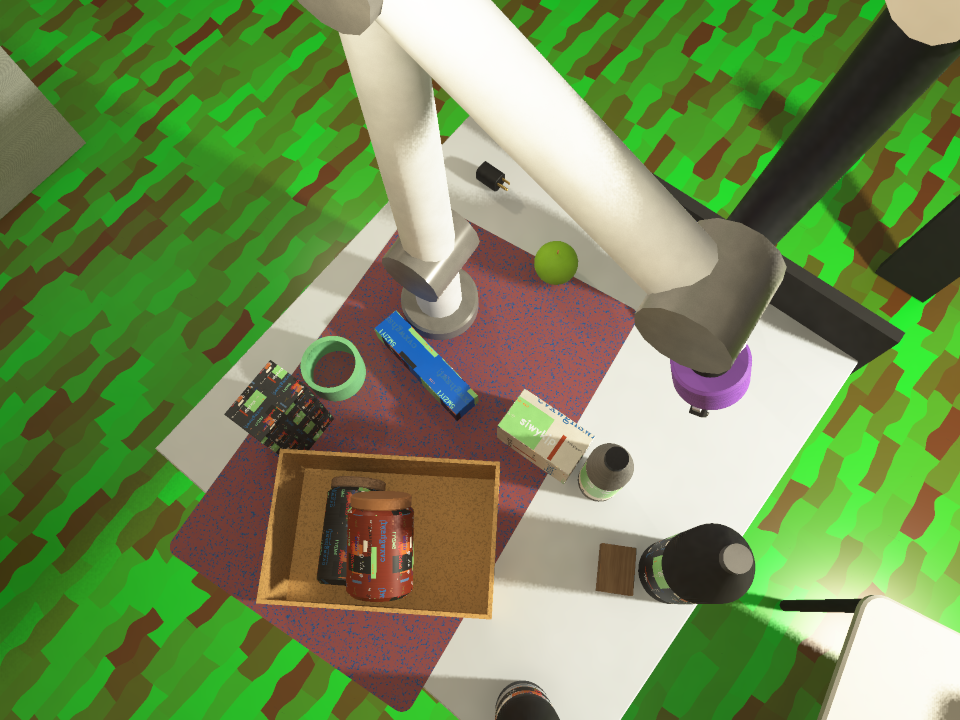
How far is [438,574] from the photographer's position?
103.3cm

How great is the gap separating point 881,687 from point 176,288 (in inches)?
80.71

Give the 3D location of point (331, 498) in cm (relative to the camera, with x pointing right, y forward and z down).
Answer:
(-20.7, 99.9, 19.3)

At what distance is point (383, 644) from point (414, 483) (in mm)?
228

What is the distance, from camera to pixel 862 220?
7.226 feet

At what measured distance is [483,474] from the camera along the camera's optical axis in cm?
103.7

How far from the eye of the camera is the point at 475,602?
3.344ft

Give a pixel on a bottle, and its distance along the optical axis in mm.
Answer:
[605,472], 929 mm

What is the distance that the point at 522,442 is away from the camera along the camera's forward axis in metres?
1.01

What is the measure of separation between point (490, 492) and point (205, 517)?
0.43 meters

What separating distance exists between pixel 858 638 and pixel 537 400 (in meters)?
0.89

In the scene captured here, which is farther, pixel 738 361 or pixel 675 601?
pixel 675 601

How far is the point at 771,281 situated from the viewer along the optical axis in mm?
616

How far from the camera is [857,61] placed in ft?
1.95

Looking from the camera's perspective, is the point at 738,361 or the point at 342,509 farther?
the point at 342,509

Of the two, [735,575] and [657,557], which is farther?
[657,557]

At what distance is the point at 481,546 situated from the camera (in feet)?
3.42

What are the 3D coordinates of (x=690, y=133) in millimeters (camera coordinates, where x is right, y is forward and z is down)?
(679, 2317, -731)
